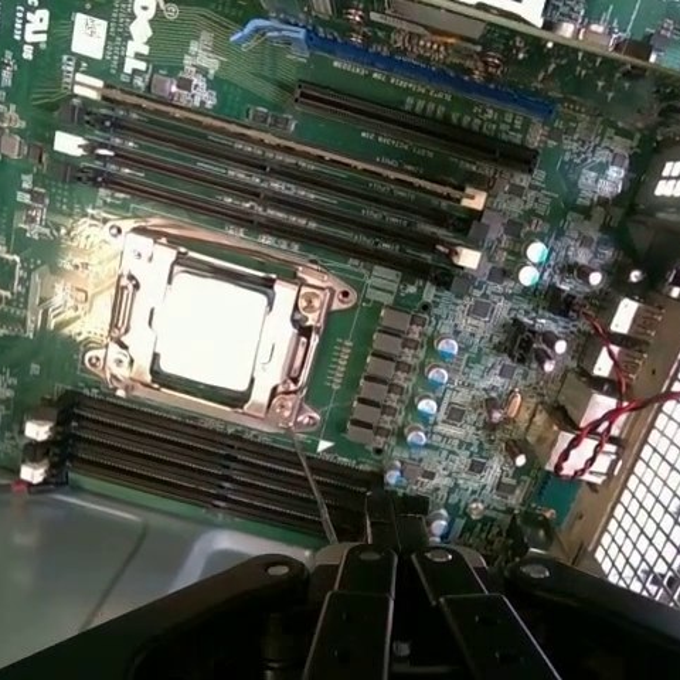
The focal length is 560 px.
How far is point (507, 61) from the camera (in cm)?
15.5
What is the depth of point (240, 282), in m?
0.217
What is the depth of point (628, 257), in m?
0.216
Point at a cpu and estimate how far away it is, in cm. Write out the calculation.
Position in the image: (218, 330)
Opposite edges: (155, 315), (258, 342)
Size in pixels = √((258 − 155)² + (342 − 315)²) = 106 px
Real size ≈ 4.2 cm
Depth = focal length × real size / size in pixels = 560 × 4.2 / 106 = 22.2 cm
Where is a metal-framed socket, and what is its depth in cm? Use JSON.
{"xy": [129, 305], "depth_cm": 22.1}
